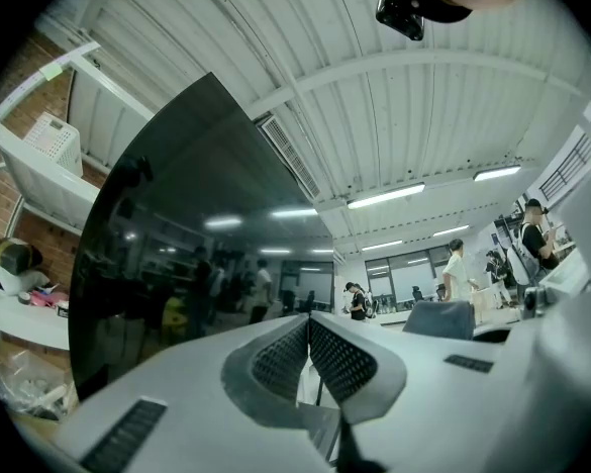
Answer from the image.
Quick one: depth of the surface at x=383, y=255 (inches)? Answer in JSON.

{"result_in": 159.9}

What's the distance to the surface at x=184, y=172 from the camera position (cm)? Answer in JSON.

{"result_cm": 21.7}

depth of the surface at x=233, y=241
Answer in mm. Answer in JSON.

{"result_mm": 307}

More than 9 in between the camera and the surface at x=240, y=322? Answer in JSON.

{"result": true}

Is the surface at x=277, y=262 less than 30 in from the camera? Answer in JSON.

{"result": true}

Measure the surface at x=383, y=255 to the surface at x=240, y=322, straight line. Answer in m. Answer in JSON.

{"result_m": 4.656}

